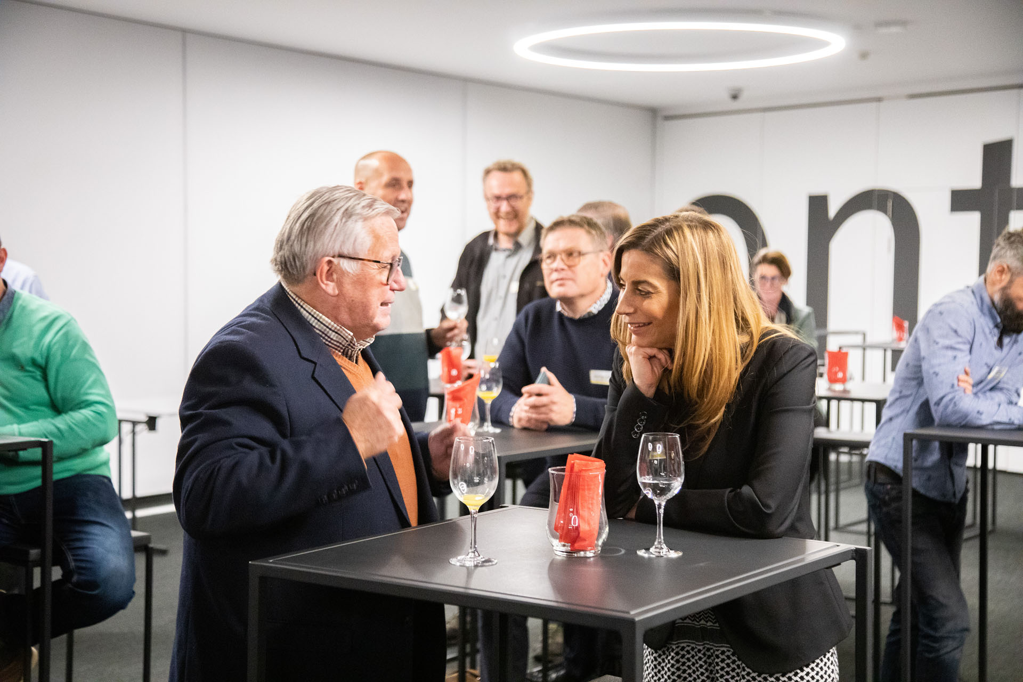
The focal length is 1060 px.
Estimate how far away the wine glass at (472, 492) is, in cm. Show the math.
Endpoints: (473, 436), (473, 567)
Physical size ≈ 21.3 cm
Apparent size = 567 - 436 = 131 px
Depth = focal length * physical size / apparent size = 1060 * 21.3 / 131 = 172.4 cm
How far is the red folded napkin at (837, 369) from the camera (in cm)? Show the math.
Endpoints: (837, 350), (837, 383)
Physical size ≈ 15.9 cm
Apparent size = 383 - 350 = 33 px
Depth = focal length * physical size / apparent size = 1060 * 15.9 / 33 = 510.7 cm
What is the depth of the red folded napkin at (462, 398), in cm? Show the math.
Endpoints: (476, 372), (465, 425)
Physical size ≈ 14.2 cm
Apparent size = sqrt((476 - 465)^2 + (425 - 372)^2) = 54 px
Depth = focal length * physical size / apparent size = 1060 * 14.2 / 54 = 278.7 cm
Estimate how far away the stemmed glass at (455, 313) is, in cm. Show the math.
Endpoints: (458, 288), (462, 359)
Physical size ≈ 29.9 cm
Apparent size = sqrt((462 - 458)^2 + (359 - 288)^2) = 71 px
Depth = focal length * physical size / apparent size = 1060 * 29.9 / 71 = 446.4 cm
